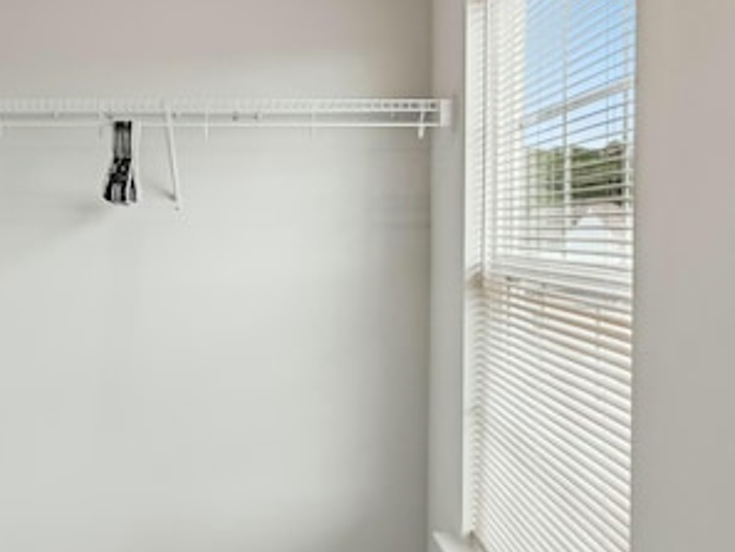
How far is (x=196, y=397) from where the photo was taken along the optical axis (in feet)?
9.09

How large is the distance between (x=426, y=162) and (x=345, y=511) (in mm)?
1243

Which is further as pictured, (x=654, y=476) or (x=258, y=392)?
(x=258, y=392)

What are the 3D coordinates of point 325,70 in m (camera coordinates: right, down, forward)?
(-0.15, -0.71, 2.73)

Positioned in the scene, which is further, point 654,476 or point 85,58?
point 85,58

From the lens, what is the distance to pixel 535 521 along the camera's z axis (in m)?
1.94

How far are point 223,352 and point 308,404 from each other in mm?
344

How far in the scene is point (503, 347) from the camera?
7.21 feet

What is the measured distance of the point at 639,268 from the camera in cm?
133

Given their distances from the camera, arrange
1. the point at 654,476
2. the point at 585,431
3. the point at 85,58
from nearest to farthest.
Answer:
the point at 654,476
the point at 585,431
the point at 85,58

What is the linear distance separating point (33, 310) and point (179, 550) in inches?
39.2

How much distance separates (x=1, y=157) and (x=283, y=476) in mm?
1510

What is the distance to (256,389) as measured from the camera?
2.79 m

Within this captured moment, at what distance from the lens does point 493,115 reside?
7.54 feet

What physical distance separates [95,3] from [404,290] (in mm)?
1486

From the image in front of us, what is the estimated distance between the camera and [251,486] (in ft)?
9.24

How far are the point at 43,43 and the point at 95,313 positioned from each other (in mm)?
983

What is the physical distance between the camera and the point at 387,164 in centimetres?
279

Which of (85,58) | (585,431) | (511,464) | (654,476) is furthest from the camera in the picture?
(85,58)

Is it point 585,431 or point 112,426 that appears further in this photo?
point 112,426

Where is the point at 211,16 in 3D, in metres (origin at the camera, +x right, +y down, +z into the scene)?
(-0.54, -0.91, 2.67)

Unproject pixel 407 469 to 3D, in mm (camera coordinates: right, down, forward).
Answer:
(117, 661, 2867)

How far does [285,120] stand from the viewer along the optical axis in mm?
2725
